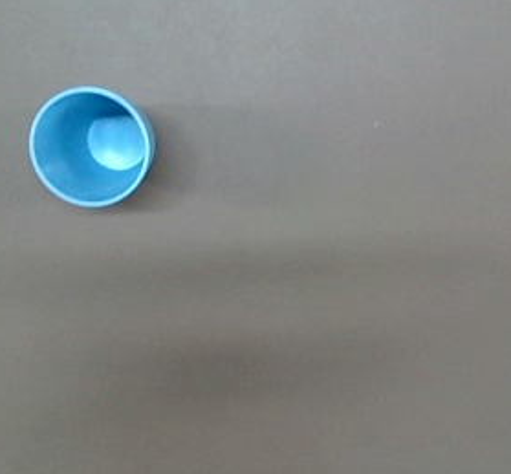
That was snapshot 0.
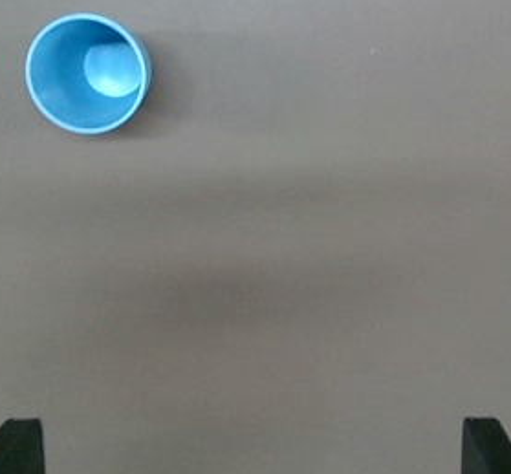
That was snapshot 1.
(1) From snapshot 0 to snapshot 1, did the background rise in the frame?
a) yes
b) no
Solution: a)
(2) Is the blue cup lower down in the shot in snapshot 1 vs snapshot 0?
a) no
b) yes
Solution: a)
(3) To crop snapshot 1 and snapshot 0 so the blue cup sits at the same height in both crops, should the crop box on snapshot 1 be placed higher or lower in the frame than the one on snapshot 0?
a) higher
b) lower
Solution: a)
